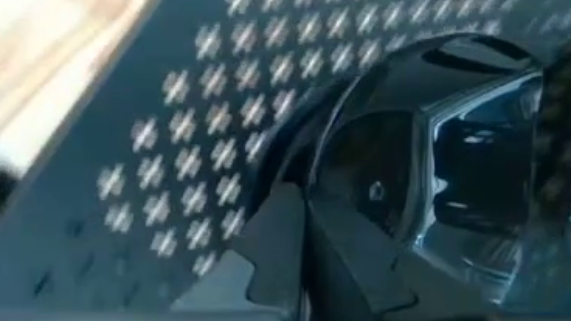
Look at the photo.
farther from viewpoint the spot at pixel column 286, row 211 vs the spot at pixel column 239, row 33: the spot at pixel column 239, row 33
the spot at pixel column 225, row 51 depth value: 0.152 m
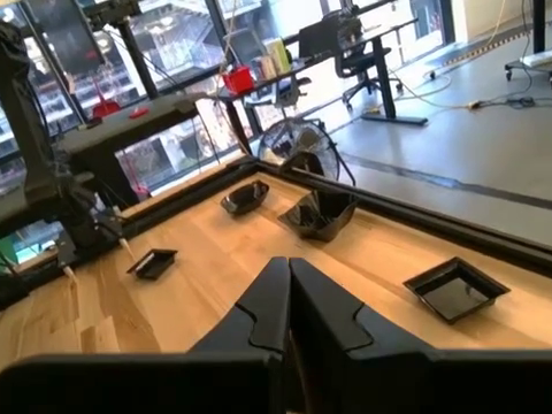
farther from viewpoint the spot at pixel column 411, row 329 vs the spot at pixel column 551, row 177: the spot at pixel column 551, row 177
the spot at pixel column 47, row 330 depth value: 0.509 m
